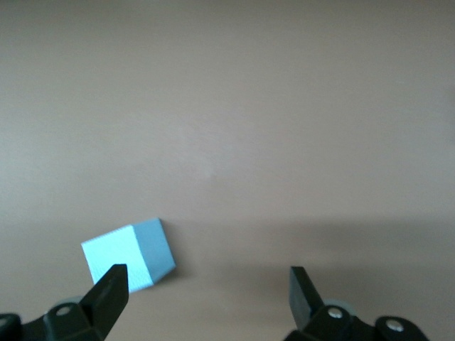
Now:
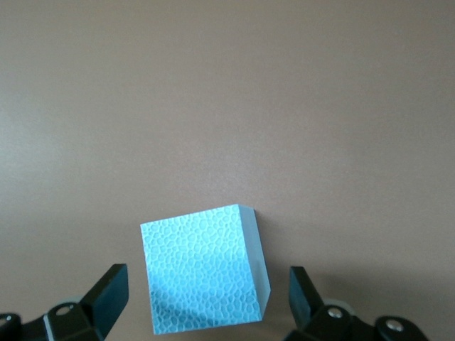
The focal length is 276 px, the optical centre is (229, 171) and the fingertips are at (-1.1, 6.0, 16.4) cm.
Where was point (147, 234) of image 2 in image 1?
[87, 250]
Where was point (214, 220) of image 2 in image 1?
[122, 236]
